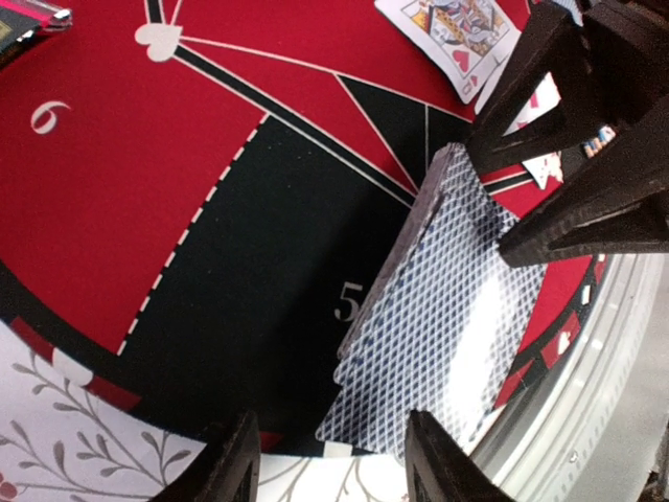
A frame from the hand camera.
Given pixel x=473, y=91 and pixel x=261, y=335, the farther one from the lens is pixel x=473, y=91.
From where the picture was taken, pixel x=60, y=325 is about 8.1cm away.
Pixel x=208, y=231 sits 10.1cm from the camera.
